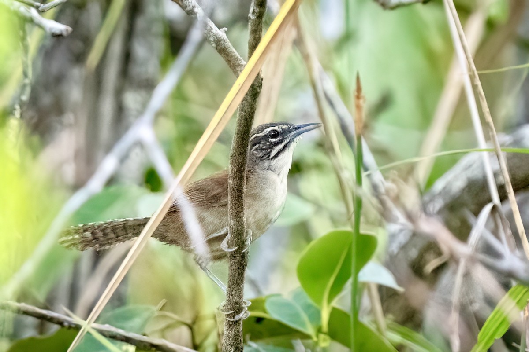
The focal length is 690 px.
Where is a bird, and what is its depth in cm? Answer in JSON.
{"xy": [214, 200], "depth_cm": 38.7}
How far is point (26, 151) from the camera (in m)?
0.453
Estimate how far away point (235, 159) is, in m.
0.316
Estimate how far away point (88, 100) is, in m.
0.488
